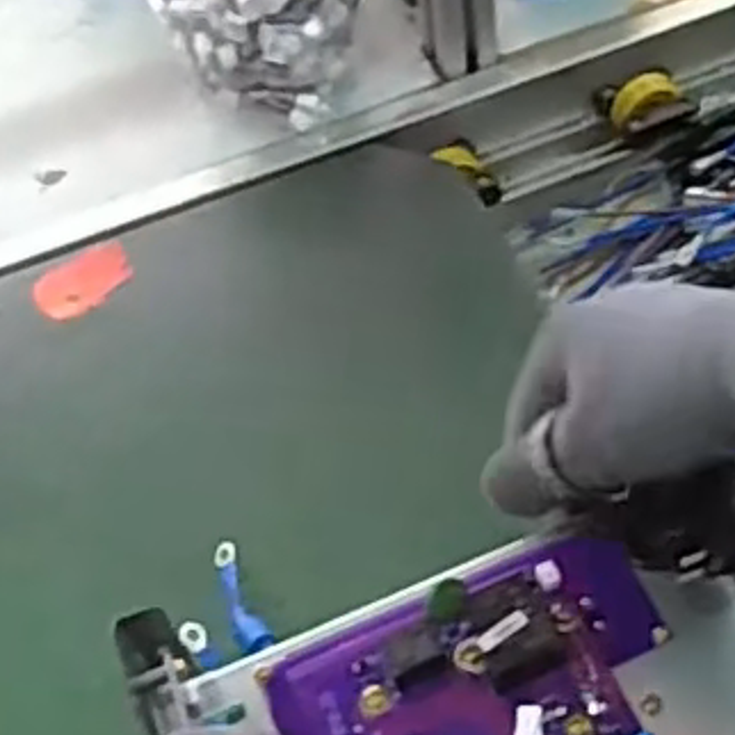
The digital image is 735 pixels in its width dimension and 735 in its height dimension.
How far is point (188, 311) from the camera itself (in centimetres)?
74.7

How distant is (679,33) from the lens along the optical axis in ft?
2.816

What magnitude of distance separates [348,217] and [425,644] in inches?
15.72

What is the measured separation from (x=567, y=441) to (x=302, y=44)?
44.0cm

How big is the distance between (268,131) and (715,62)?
310 millimetres

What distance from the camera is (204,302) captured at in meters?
0.750

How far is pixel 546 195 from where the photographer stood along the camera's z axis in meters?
0.836

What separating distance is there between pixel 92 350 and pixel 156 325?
1.49 inches

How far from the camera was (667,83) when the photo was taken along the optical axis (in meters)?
0.841

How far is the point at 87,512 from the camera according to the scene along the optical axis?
0.687 meters

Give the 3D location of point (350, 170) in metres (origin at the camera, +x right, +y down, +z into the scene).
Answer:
(-0.009, -0.122, 0.795)

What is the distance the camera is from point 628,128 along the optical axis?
83.4 cm

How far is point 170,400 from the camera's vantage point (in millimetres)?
721

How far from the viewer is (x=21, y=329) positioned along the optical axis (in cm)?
74.0

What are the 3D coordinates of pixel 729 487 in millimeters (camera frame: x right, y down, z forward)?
(119, 39, 411)

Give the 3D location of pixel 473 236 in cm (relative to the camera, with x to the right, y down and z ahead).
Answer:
(6.4, -7.8, 75.9)

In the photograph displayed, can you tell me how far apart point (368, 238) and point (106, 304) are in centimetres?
15.7
